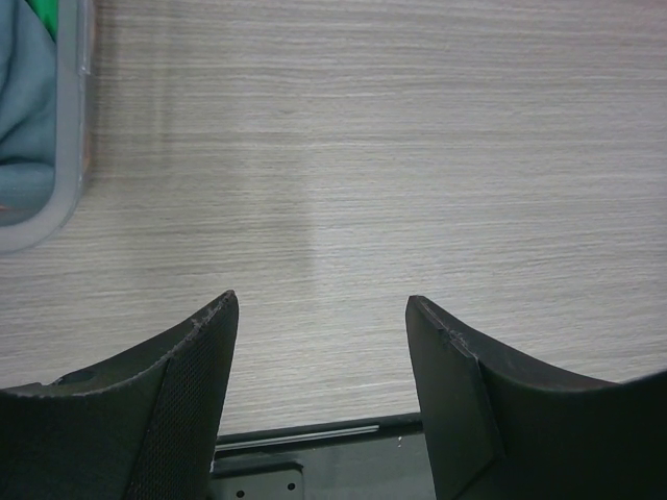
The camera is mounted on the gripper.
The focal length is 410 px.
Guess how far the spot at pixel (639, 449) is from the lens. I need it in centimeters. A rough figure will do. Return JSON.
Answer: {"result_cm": 4}
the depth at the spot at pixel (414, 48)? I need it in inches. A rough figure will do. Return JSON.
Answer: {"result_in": 12}
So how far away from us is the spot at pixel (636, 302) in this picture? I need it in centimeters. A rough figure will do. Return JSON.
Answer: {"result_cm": 38}
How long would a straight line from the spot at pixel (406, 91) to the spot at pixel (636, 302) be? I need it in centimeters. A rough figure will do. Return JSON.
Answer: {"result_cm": 29}
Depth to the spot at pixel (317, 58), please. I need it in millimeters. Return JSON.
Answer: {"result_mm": 299}
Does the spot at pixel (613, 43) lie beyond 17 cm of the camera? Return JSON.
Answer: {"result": true}
